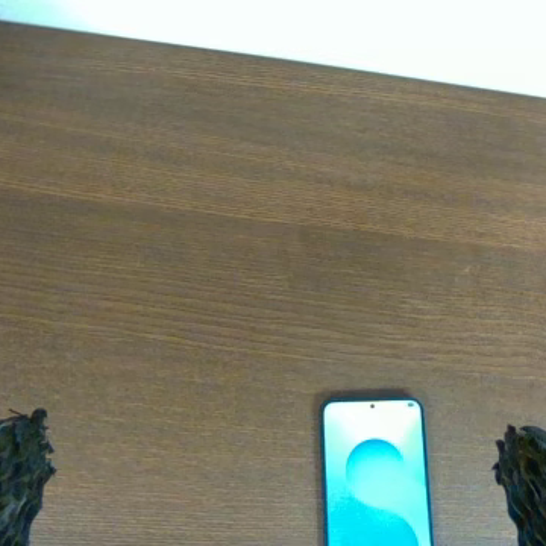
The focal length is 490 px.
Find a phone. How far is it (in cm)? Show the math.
Position in the image: (375, 445)
Edges: (324, 474), (427, 470)
Span in pixels = √((427 − 324)² + (474 − 470)²) = 103 px
Actual span ≈ 7.4 cm
Depth = focal length × actual span / span in pixels = 490 × 7.4 / 103 = 35.2 cm
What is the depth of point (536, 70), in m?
0.415
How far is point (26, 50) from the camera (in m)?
0.405
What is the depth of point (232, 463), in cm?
34.5
